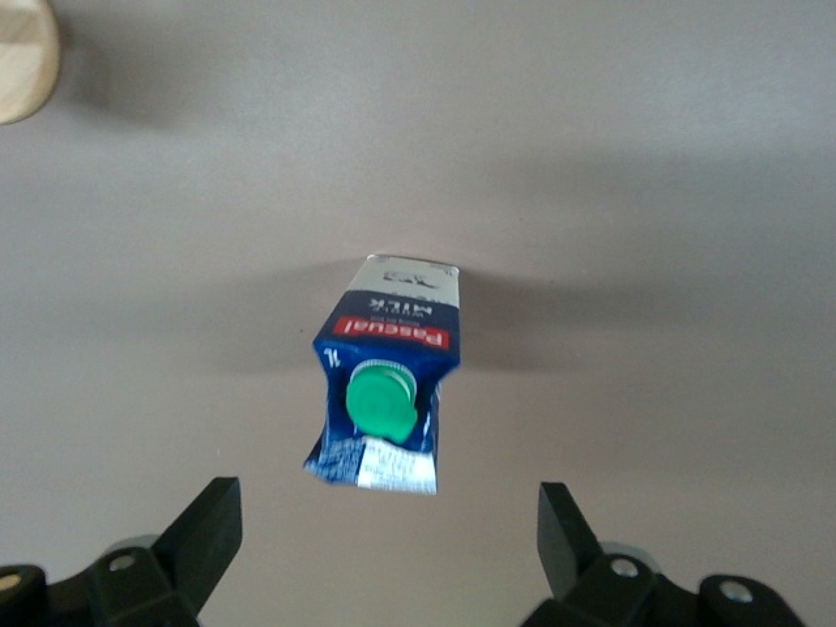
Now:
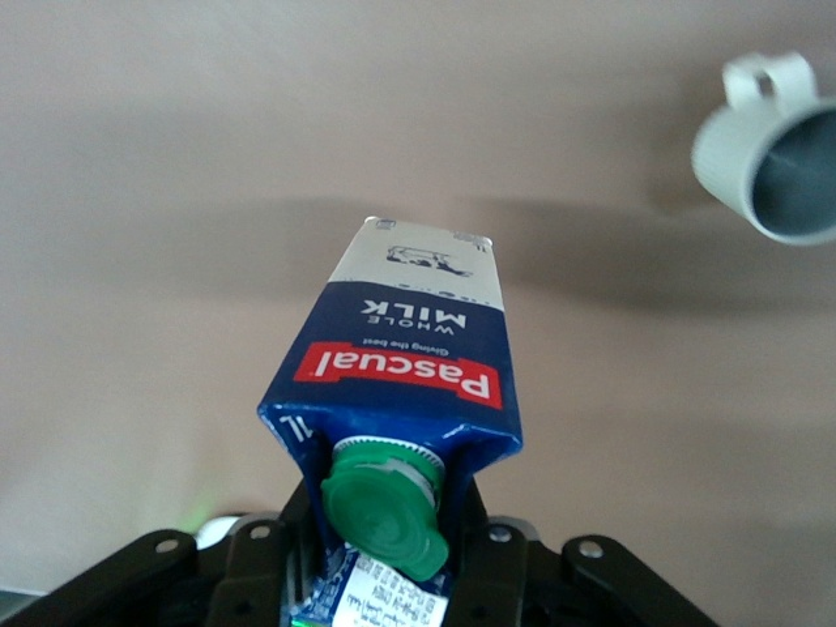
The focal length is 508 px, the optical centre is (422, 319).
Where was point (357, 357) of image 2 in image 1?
moved
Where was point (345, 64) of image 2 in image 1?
[607, 251]
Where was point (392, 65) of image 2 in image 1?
[653, 252]
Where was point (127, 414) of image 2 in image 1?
[293, 594]
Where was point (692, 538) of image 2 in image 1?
out of view
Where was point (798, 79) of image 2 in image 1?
out of view
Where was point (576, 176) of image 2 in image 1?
[818, 346]
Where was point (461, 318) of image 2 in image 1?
moved
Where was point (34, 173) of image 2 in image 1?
[249, 352]
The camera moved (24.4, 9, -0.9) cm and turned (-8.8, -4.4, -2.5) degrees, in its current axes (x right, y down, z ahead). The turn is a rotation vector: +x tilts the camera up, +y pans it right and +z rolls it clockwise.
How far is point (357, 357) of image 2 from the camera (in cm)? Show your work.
Match in image 1: it moved, so can't triangulate
Depth ≈ 13.2 cm
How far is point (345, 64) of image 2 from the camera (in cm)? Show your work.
Match in image 1: (607, 251)
Lens distortion: small
Corrected for the turn = (607, 251) rotated by (8.8, 4.4, 2.5) degrees = (664, 175)
Shift in x = 664 - 345 = 319 px
Pixels from centre = 664 - 422 = 242 px
Depth = (focal length * move right - pixels from centre * move ahead) / shift = (508 * 24.4 - 242 * (-0.9)) / 319 = (12395.2 - (-217.8)) / 319 = 12613 / 319 = 39.5 cm
